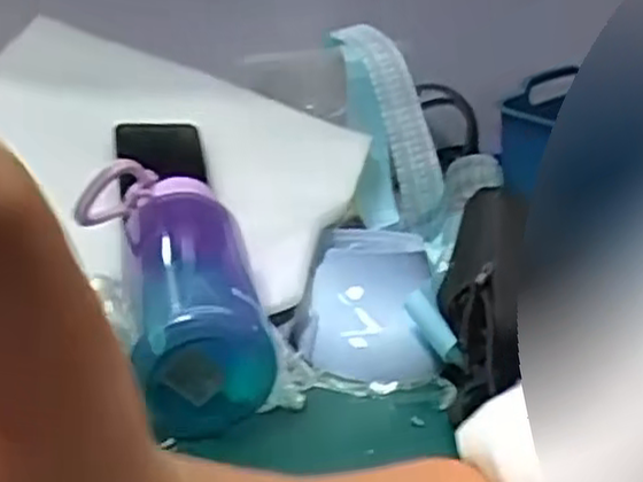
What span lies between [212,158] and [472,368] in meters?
0.406

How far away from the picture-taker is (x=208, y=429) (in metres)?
0.500

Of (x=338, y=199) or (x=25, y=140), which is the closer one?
(x=25, y=140)

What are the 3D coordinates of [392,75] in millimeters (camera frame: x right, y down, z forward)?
(72, -170, 862)

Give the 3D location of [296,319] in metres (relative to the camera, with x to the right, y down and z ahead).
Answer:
(-0.018, 0.057, 0.615)

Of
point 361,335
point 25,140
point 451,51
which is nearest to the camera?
point 361,335

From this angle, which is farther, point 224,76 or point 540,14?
point 540,14

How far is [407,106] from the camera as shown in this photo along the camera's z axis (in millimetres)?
857

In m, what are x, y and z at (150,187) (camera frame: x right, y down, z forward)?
(-0.126, -0.039, 0.622)

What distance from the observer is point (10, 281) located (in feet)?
0.386

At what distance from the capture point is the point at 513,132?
90.6 cm

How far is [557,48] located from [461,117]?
20.6cm

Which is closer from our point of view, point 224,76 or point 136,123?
point 136,123

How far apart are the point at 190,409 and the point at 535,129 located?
1.900 ft

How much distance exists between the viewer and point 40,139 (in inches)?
34.00

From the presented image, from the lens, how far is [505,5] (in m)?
0.983

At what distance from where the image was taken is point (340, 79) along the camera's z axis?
0.971 meters

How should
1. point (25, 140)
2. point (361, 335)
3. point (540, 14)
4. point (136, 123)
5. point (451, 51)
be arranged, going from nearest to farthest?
point (361, 335) → point (136, 123) → point (25, 140) → point (451, 51) → point (540, 14)

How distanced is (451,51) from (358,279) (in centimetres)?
45.2

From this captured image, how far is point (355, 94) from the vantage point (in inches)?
34.62

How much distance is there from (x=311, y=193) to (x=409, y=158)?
0.468 ft

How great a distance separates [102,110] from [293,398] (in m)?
0.393

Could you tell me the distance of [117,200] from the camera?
636 millimetres
